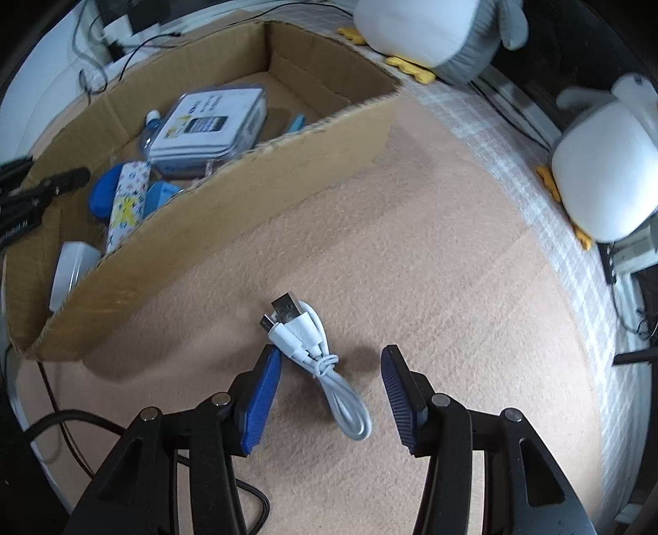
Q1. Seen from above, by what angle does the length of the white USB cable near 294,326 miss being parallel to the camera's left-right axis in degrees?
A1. 53 degrees

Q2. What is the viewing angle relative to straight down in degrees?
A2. 17 degrees

